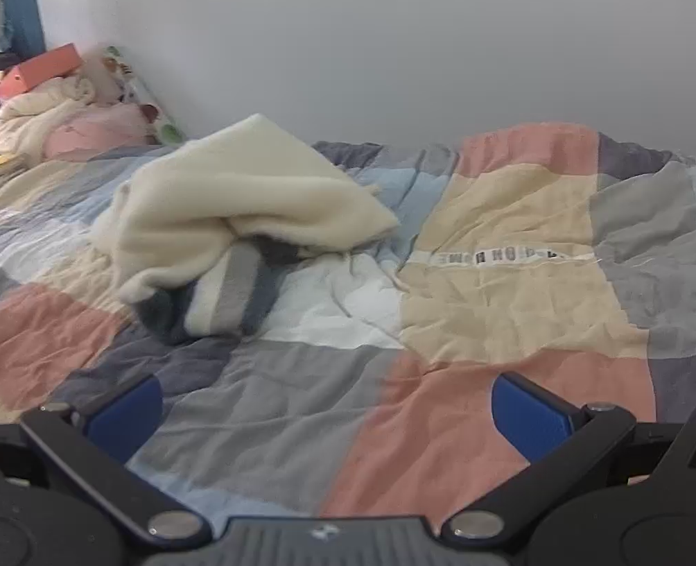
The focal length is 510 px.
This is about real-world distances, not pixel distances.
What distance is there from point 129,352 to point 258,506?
9.35 inches

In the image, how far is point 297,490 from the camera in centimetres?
33.6

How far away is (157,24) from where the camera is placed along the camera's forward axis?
188.4 cm

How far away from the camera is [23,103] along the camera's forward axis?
173.5cm

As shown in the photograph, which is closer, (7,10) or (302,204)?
(302,204)

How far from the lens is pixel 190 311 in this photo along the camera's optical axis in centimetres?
49.2

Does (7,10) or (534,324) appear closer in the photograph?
(534,324)

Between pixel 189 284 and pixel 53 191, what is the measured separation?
64.3cm

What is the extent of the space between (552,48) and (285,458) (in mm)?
1653

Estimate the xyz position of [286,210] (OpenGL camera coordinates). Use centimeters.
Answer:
(-6.7, 7.9, -56.2)

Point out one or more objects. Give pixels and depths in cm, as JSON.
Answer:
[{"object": "quilt", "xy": [514, 311], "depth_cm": 47.3}]

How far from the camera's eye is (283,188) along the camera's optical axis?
1.850ft

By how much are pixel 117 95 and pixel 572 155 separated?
77.43 inches

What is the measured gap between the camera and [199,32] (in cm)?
185.8

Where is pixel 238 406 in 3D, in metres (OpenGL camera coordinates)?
(-0.089, -0.103, -0.414)

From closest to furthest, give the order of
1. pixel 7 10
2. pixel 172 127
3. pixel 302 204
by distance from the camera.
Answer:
pixel 302 204 < pixel 7 10 < pixel 172 127

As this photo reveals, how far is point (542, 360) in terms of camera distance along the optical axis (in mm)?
405

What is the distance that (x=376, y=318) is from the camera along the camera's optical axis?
0.48m
